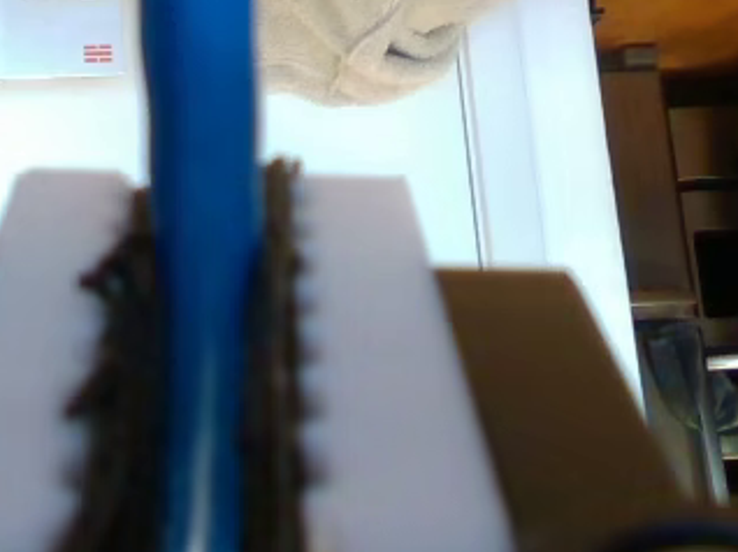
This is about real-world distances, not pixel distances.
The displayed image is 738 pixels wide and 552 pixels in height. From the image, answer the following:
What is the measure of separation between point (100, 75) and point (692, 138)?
276.2cm

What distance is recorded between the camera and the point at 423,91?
1813 millimetres

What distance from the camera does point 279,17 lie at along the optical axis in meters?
1.633

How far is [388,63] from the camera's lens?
66.03 inches

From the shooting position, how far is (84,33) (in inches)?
59.13

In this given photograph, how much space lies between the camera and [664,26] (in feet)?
11.590

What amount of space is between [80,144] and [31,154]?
2.25 inches

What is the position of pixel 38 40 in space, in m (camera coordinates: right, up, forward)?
(-0.358, 0.255, 1.501)

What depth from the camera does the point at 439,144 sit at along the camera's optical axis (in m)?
1.806

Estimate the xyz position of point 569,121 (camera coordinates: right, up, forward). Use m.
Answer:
(0.256, 0.198, 1.831)

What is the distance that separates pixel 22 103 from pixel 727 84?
281.3 centimetres

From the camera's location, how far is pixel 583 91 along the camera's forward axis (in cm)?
183.8

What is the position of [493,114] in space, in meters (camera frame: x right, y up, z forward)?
(0.158, 0.206, 1.819)

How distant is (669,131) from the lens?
3952mm

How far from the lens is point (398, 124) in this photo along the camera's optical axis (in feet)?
5.919
